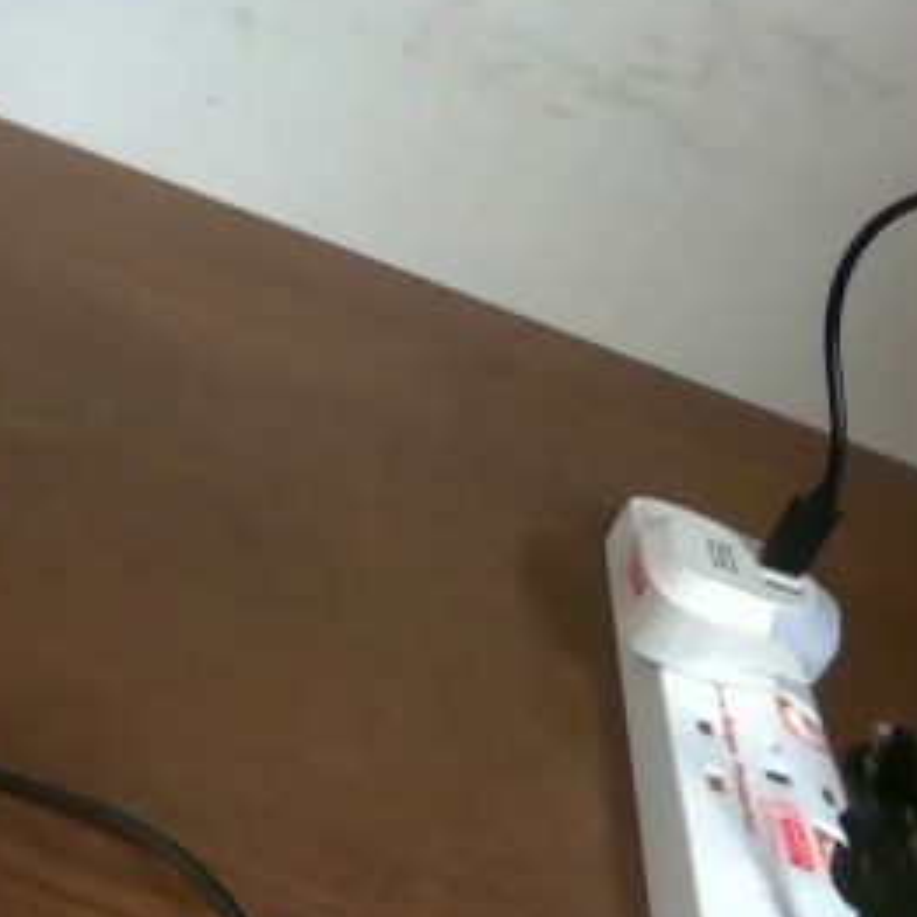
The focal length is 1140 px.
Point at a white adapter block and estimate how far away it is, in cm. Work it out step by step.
Position in the image: (722, 621)
Opposite edges: (630, 752), (825, 732)
Span in the image = sqrt((825 - 630)**2 + (752 - 732)**2) = 196 px
Actual span ~ 6.5 cm
Depth = focal length * actual span / span in the image = 1140 * 6.5 / 196 = 37.8 cm
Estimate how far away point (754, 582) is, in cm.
36.8
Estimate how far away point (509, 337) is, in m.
0.607
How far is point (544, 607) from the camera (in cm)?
41.9
